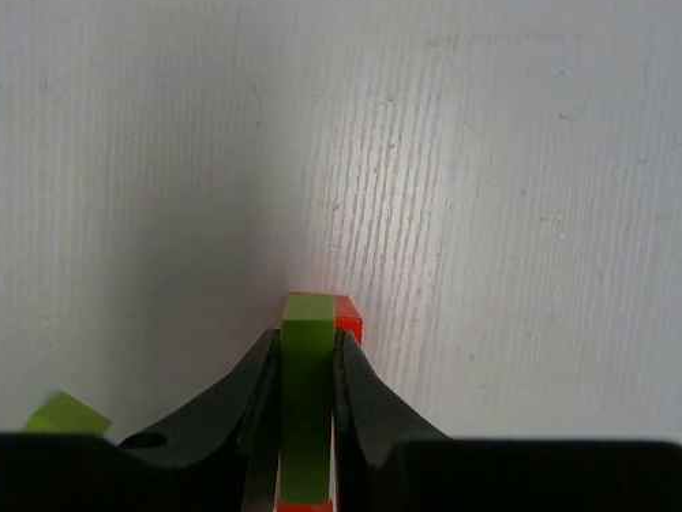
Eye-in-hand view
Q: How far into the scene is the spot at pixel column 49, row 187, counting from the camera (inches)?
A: 8.4
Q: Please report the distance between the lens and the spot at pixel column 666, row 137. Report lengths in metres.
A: 0.232
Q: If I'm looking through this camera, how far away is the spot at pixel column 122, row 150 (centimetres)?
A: 21.5
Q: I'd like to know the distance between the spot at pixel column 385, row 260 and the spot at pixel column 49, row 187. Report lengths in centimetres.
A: 14.0
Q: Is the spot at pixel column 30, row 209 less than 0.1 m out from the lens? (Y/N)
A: N
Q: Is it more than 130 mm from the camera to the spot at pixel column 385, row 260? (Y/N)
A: Y
